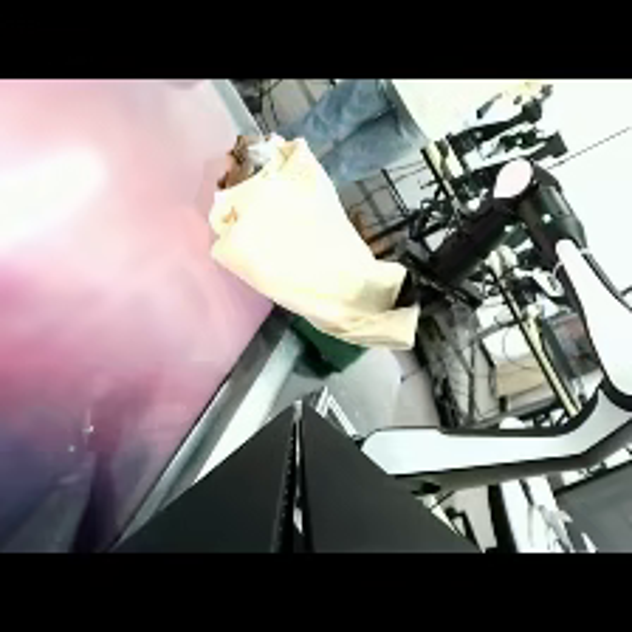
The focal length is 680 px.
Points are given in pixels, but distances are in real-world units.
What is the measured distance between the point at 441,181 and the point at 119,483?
219.2cm

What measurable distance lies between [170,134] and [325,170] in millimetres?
1679

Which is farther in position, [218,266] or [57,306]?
[218,266]

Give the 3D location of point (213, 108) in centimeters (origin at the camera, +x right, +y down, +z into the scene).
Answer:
(-12.7, -34.0, 105.5)

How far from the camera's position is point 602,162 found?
3987 mm

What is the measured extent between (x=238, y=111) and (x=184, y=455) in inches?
26.57

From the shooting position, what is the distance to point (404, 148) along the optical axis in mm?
2364

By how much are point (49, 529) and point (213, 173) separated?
0.594 m

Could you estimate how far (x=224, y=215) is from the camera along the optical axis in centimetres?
83.4

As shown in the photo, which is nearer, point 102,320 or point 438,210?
point 102,320

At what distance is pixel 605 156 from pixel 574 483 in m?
3.053

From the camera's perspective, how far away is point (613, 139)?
391.1cm

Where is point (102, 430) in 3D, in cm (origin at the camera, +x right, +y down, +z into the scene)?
(-16.6, 9.0, 58.9)

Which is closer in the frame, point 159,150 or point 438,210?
point 159,150

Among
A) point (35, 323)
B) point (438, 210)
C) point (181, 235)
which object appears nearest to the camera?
point (35, 323)

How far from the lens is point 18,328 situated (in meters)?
0.552

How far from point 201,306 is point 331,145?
1.807 meters

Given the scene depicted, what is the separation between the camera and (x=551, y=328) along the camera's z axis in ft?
9.981

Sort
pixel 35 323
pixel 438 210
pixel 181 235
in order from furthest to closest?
pixel 438 210 → pixel 181 235 → pixel 35 323

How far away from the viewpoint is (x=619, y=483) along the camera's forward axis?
1435 mm

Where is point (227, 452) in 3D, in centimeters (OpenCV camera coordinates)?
(-7.3, 13.6, 73.0)

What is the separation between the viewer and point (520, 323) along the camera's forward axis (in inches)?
109.68

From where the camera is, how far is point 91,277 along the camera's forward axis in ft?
2.142
